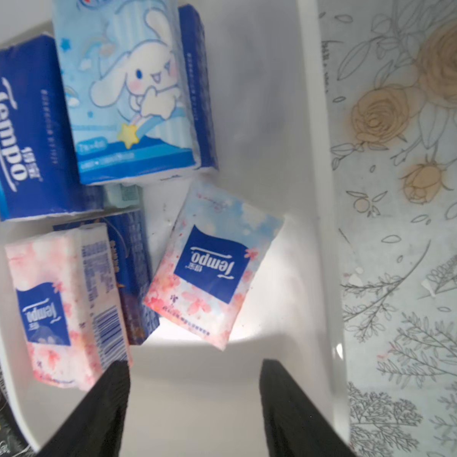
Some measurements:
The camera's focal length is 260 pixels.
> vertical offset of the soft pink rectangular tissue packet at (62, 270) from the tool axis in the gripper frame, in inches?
For the arm to point straight at the soft pink rectangular tissue packet at (62, 270), its up/down shift in the gripper's own frame is 0.8 inches up.
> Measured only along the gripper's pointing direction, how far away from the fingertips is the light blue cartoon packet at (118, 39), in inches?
Something like 2.1 inches.
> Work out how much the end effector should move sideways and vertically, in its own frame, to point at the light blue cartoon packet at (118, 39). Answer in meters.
To center the light blue cartoon packet at (118, 39) on the tool axis, the gripper moves 0.030 meters left and 0.104 meters up.
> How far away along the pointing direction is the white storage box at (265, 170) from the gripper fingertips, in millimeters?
Around 85 millimeters to go.
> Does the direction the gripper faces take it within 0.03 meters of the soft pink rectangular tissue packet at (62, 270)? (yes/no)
no
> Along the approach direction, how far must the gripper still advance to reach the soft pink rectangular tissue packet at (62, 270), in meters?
Approximately 0.033 meters.
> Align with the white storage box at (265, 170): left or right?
Pretty sure it's right.
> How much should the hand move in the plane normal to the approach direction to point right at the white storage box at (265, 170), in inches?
Aligning the claw with the white storage box at (265, 170) in the tool frame takes 1.6 inches right and 1.9 inches up.
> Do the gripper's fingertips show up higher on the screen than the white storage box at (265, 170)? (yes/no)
No.
